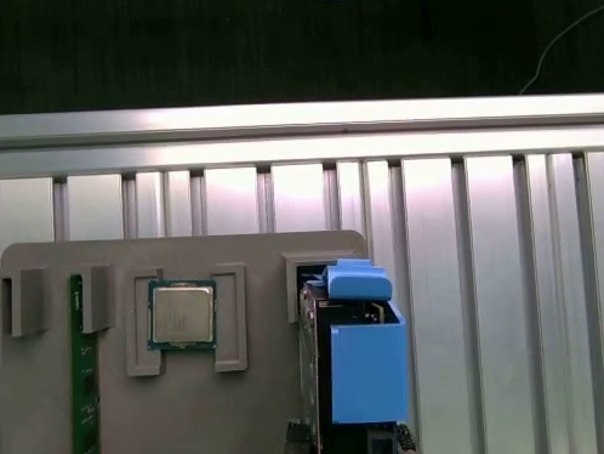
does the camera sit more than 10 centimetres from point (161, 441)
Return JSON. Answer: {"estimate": true}
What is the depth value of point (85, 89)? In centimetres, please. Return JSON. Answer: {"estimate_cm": 112.7}
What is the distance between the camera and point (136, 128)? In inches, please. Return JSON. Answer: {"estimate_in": 11.4}
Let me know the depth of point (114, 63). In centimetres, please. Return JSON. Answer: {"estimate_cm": 113.4}
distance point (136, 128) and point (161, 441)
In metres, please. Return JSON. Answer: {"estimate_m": 0.181}
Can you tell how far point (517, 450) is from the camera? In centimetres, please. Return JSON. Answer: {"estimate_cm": 28.3}
